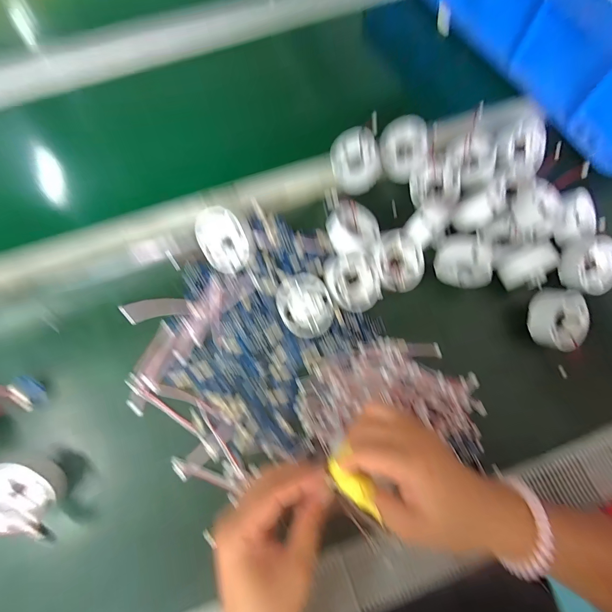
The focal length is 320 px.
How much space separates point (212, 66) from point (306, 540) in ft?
2.801

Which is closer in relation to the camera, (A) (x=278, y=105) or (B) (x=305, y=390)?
(B) (x=305, y=390)

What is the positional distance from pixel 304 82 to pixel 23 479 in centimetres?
82.6

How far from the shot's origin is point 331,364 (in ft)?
1.081

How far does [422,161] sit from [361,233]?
11.4cm

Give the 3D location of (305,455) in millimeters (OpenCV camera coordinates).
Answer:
(-1, 144, 305)

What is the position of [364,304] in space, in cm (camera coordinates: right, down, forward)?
(6.4, -0.1, 34.3)

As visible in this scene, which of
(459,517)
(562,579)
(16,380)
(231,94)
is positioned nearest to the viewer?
(459,517)

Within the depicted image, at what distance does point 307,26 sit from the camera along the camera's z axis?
640mm

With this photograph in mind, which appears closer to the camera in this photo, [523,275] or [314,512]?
[314,512]

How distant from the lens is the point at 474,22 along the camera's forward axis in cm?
45.7

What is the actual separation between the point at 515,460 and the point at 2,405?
58.0 centimetres

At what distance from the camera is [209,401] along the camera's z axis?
0.313 meters

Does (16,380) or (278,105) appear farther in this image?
(278,105)

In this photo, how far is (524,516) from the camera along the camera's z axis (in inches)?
8.64

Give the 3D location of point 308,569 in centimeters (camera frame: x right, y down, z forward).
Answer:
(0.1, 17.8, 21.4)

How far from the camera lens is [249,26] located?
653 millimetres

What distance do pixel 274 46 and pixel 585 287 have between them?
729mm

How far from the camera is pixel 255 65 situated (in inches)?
27.47

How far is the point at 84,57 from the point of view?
61.5 cm

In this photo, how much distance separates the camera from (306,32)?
64.6cm

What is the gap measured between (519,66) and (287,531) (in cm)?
59.2

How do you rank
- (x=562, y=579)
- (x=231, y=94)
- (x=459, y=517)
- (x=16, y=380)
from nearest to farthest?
(x=459, y=517) → (x=562, y=579) → (x=16, y=380) → (x=231, y=94)
